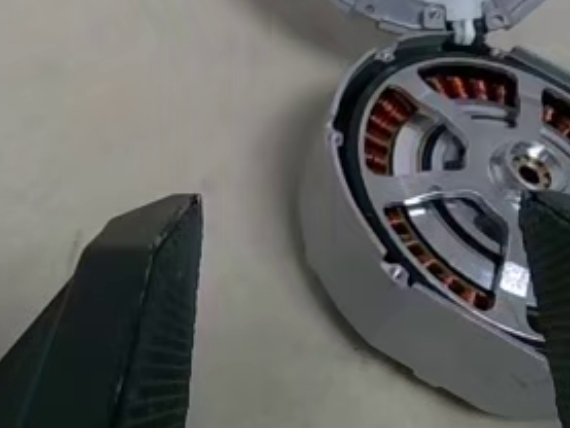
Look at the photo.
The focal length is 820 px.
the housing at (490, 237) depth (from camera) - 6.6 inches
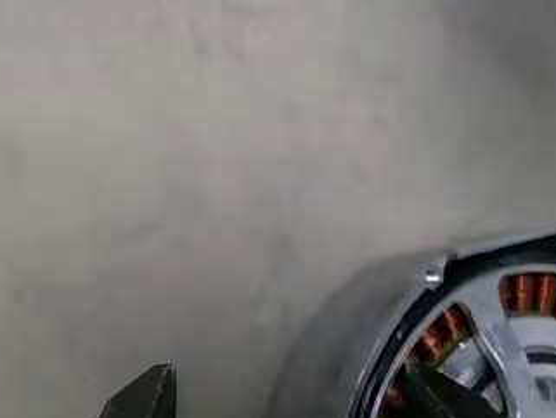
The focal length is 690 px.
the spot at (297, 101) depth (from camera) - 5.0 inches
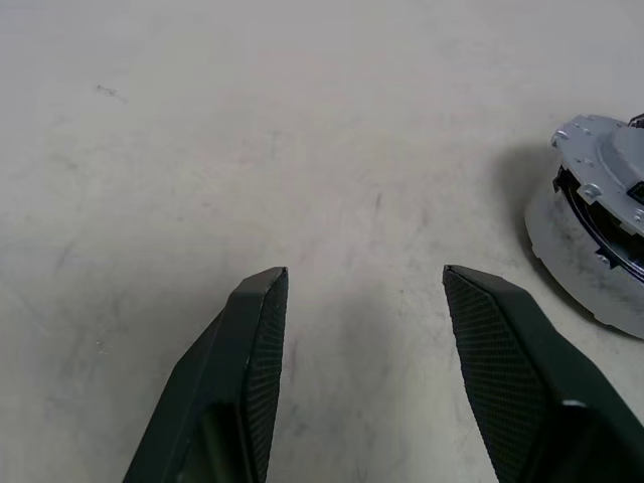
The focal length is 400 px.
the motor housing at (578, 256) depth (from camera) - 5.9 inches
